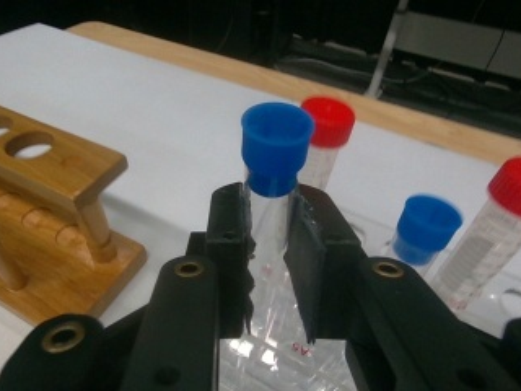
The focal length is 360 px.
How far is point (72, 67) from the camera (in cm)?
41.8
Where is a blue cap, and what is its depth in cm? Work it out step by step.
Position in the image: (277, 123)
Edges: (277, 103), (277, 196)
Apparent size = 196 − 103 = 93 px
Physical size ≈ 1.9 cm
Depth = focal length × physical size ÷ apparent size = 360 × 1.9 ÷ 93 = 7.4 cm
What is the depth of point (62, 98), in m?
0.368
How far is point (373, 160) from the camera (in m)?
0.315
